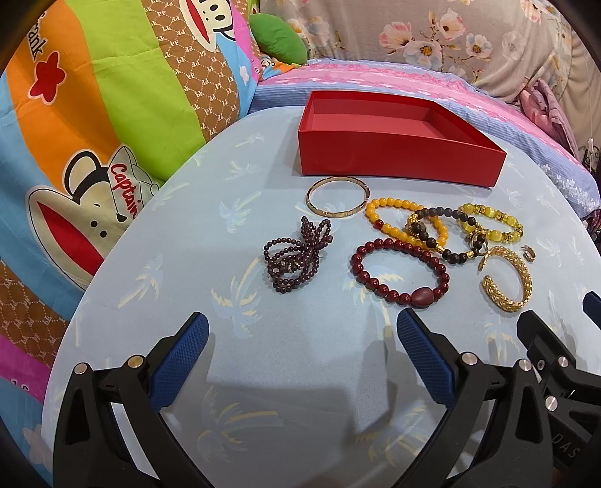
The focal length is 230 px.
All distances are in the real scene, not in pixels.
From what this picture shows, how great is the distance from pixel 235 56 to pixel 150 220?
40.8cm

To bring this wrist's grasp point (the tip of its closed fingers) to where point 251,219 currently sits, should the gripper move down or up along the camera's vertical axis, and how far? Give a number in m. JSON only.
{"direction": "up", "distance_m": 0.055}

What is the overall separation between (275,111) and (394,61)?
992 millimetres

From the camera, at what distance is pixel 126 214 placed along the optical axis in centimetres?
24.9

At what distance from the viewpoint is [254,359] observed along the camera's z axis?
0.383 feet

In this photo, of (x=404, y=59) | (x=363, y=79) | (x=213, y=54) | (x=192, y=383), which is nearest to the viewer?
(x=192, y=383)

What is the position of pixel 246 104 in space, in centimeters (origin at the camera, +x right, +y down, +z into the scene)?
(-12.4, -32.0, 45.0)

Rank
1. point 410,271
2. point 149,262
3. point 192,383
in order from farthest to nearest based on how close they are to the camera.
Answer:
point 149,262 > point 410,271 > point 192,383

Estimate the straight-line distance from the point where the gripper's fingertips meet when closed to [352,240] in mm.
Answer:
68

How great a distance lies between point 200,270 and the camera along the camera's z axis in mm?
161

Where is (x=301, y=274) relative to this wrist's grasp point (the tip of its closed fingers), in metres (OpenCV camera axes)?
(0.001, -0.015, 0.021)

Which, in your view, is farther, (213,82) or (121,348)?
(213,82)

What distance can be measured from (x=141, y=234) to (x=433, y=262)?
0.860 ft

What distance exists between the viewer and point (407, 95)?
16.69 inches

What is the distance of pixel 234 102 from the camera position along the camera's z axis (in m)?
0.387

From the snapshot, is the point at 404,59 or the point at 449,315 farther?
the point at 404,59

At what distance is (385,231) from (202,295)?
0.143 m

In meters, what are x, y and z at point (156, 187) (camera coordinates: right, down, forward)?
(-0.217, -0.085, 0.294)

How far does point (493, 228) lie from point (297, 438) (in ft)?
0.769

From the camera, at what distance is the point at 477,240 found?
15.0 centimetres

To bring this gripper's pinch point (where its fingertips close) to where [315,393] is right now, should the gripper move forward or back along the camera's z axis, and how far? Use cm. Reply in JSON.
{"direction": "back", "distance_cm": 2.9}

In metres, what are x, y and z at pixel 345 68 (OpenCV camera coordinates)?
(0.186, -0.720, 0.738)

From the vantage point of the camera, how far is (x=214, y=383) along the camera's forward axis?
0.106 meters

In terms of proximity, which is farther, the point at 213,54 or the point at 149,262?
the point at 213,54

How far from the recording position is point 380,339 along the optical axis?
120 millimetres

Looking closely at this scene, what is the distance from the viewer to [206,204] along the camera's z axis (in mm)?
214

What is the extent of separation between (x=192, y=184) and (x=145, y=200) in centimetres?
10.7
